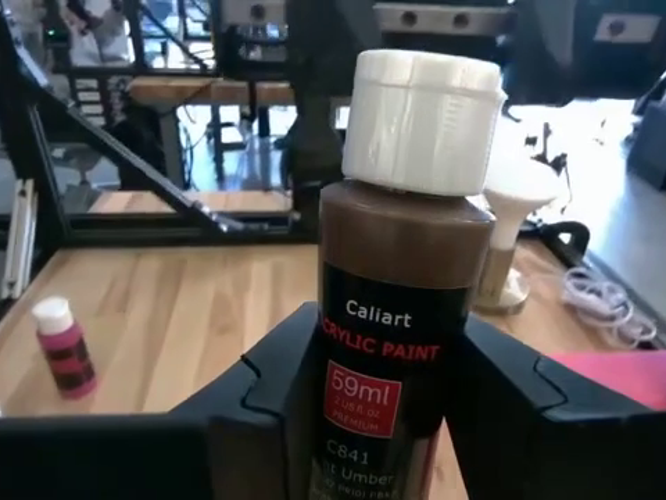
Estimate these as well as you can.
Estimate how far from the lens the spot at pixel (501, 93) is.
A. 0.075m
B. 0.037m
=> A.
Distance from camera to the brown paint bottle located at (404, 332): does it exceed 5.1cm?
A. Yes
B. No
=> A.
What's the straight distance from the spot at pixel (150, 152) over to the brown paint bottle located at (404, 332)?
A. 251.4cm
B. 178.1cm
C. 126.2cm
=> B.
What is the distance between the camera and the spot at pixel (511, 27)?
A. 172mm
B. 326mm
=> A.
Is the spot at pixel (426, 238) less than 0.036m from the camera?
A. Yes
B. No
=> B.
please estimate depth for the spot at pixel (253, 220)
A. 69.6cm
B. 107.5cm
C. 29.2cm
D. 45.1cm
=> A.
